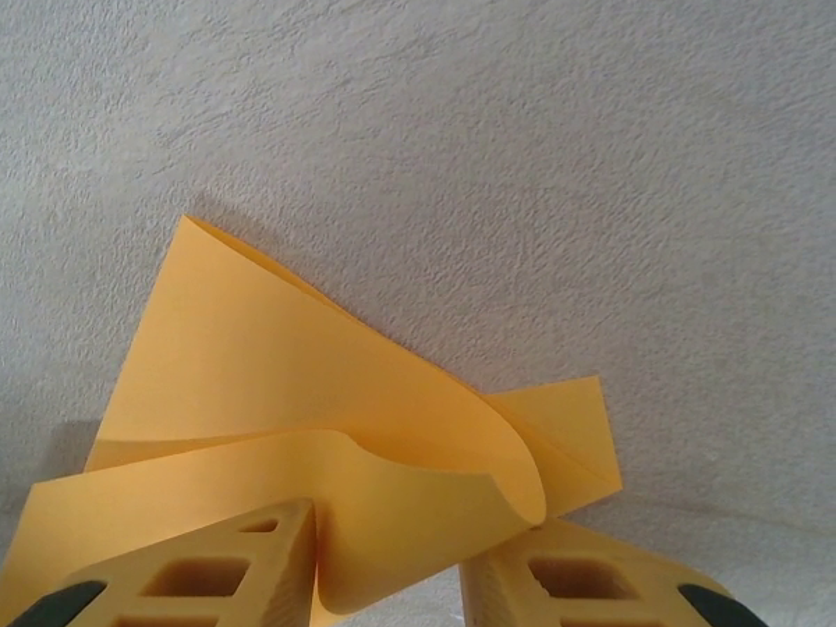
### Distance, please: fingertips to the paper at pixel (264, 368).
From the end effector fingertips to the paper at pixel (264, 368) it is 34 mm.

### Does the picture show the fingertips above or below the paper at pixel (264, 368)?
The fingertips appear below the paper at pixel (264, 368) in the picture.

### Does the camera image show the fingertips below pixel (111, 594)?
No.

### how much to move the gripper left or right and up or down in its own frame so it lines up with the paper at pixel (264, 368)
The sideways and vertical offset from the gripper's axis to the paper at pixel (264, 368) is 21 mm to the left and 25 mm up.

